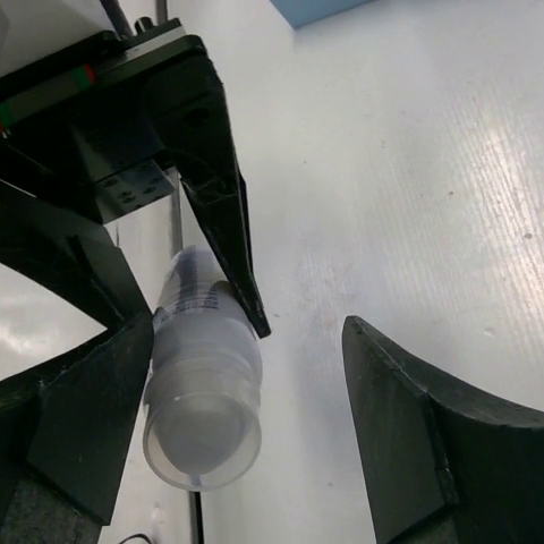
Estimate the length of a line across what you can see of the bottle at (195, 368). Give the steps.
Actual size ≈ 3.5 cm
Endpoints: (152, 368), (261, 368)
Size in pixels = 261 − 152 = 109 px
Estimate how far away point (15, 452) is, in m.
0.071
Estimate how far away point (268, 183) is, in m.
0.448
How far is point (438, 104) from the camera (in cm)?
36.3
